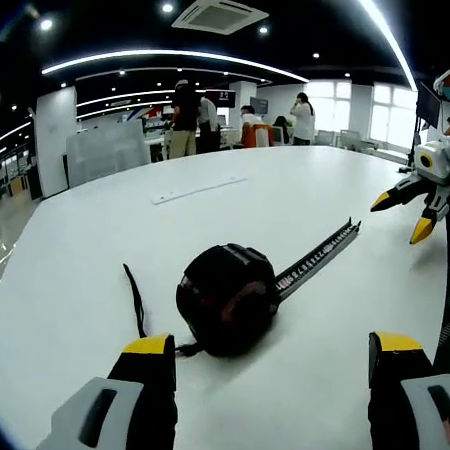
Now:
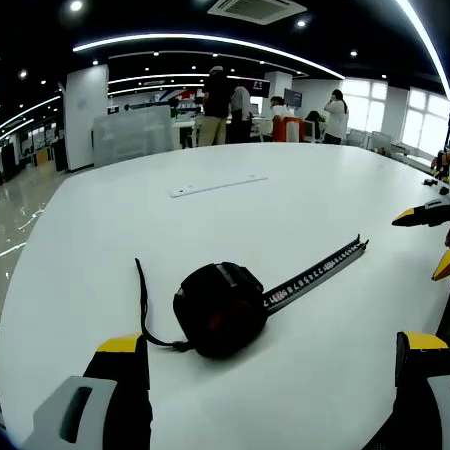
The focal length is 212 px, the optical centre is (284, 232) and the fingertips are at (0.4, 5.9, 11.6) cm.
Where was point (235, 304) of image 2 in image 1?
[248, 287]
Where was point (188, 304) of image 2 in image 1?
[195, 294]
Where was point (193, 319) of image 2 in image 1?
[202, 312]
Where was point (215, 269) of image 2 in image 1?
[222, 250]
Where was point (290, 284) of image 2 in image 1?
[294, 269]
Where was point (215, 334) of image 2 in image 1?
[229, 326]
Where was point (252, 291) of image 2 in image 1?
[266, 269]
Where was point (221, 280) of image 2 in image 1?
[232, 259]
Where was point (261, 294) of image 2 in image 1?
[273, 275]
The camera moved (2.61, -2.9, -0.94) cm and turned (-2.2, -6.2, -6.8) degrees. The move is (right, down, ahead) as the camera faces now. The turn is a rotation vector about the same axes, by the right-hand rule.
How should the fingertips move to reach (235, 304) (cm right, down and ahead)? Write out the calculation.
Match in image 1: (248, 287)
Lens distortion: too large to triangulate
Depth ~ 16.7 cm
Right of the camera ~ -4.2 cm
Down from the camera ~ 6.1 cm
Offset = (right, down, depth) - fingertips = (-4.2, 6.1, 16.7) - (0.4, 5.9, 11.6) = (-4.6, 0.2, 5.1) cm
If I closed now, would that point be between the fingertips? no
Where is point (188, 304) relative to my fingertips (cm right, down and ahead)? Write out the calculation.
Match in image 1: (195, 294)
Lens distortion: too large to triangulate
Depth ~ 16.0 cm
Right of the camera ~ -8.2 cm
Down from the camera ~ 6.2 cm
Offset = (right, down, depth) - fingertips = (-8.2, 6.2, 16.0) - (0.4, 5.9, 11.6) = (-8.6, 0.3, 4.4) cm
If I closed now, would that point be between the fingertips? no
